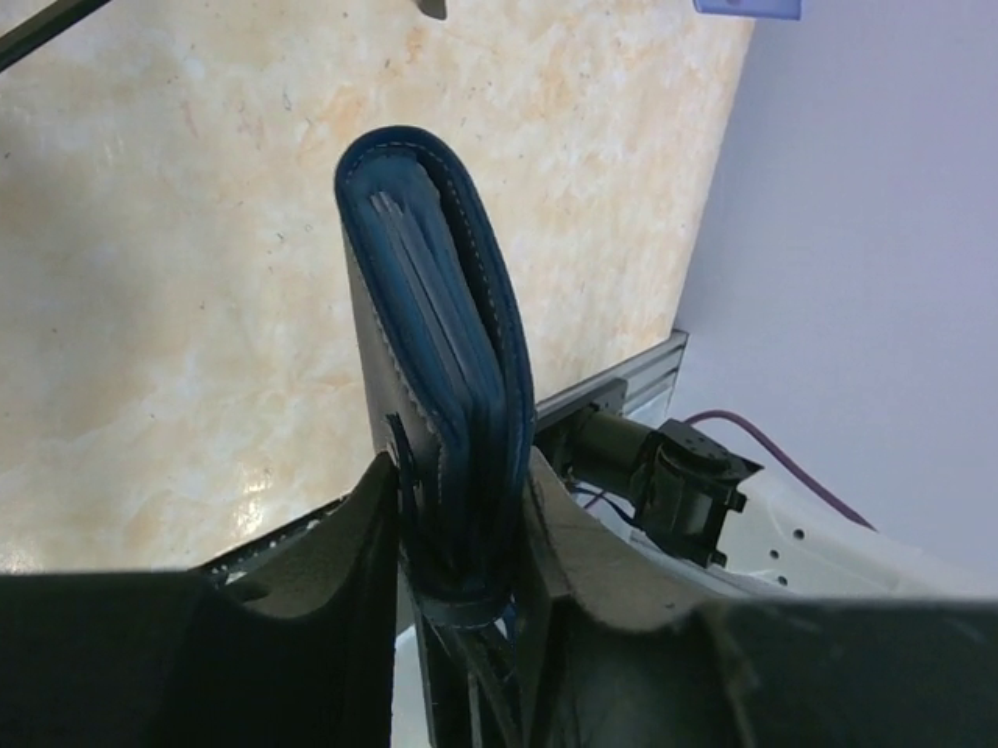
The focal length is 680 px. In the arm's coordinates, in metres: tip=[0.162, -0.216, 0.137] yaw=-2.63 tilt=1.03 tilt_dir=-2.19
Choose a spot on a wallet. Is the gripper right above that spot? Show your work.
Wallet: at (443, 354)
Where the gripper would land: (131, 329)
Offset right in the picture ≈ -0.018 m, after correcting for the viewing angle (in raw pixels, the point is right of the landing spot)
Offset up in the picture ≈ 0.037 m, after correcting for the viewing angle (in raw pixels, the point is below the landing spot)
Picture right, in the arm's axes = (cos(yaw), sin(yaw)) = (cos(-2.63), sin(-2.63)) = (-0.872, -0.490)
Picture up, in the arm's axes = (-sin(yaw), cos(yaw)) = (0.490, -0.872)
Move = offset right × picture right + offset up × picture up = -0.018 × (-0.872, -0.490) + 0.037 × (0.490, -0.872) = (0.034, -0.023) m
Target = tip + move = (0.162, -0.216) + (0.034, -0.023) = (0.196, -0.239) m
Length of the move = √(0.034² + (-0.023)²) = 0.041 m
Lined up (within 0.02 m)? 0.041 ≥ 0.02, so no
